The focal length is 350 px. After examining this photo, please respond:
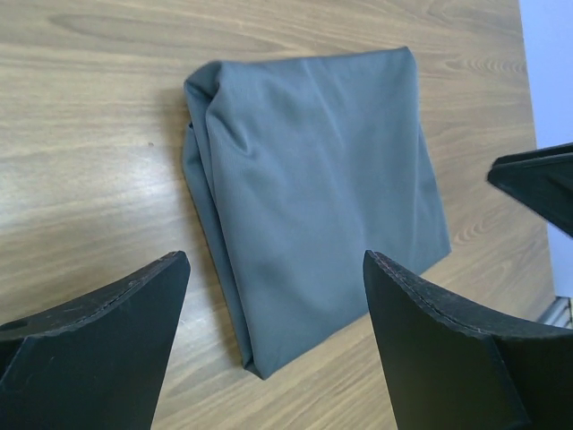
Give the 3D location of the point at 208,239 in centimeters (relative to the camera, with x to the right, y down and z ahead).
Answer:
(-5.1, 1.2, 22.2)

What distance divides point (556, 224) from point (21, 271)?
31.2cm

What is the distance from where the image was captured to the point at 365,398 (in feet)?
1.019

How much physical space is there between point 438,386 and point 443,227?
0.294 meters

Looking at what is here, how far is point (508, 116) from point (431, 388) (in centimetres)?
58.0

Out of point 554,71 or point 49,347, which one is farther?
point 554,71

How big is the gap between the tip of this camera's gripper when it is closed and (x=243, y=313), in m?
0.092

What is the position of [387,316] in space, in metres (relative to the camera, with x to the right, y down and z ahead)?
(0.033, 0.033, 0.119)

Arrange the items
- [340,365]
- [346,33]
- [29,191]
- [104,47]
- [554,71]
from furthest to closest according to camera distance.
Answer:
[554,71] > [346,33] > [340,365] > [104,47] > [29,191]

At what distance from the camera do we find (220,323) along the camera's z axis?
0.229 meters

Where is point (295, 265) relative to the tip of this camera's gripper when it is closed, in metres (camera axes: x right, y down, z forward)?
(0.010, 0.014, 0.081)

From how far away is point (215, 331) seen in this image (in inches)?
8.90

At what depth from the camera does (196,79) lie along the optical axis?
196 mm

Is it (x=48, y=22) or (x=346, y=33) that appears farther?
(x=346, y=33)

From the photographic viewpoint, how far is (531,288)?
0.561 metres

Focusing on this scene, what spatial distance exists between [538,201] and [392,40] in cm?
22.2

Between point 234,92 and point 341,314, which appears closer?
point 234,92

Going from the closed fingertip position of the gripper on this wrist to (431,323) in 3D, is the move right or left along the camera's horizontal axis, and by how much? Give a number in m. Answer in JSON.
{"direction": "right", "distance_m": 0.040}

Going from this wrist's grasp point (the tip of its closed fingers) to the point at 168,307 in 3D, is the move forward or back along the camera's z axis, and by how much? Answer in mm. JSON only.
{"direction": "back", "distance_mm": 20}

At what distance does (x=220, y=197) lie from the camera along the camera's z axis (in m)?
0.201

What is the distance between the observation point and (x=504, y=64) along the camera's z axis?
534mm

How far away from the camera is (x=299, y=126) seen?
0.241 meters

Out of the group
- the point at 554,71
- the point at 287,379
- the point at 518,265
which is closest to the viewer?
the point at 287,379

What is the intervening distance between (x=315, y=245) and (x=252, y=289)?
0.181ft

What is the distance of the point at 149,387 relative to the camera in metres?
0.112

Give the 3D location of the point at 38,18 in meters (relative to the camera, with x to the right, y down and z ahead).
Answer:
(-0.127, -0.102, 0.175)

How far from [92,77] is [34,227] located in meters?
0.086
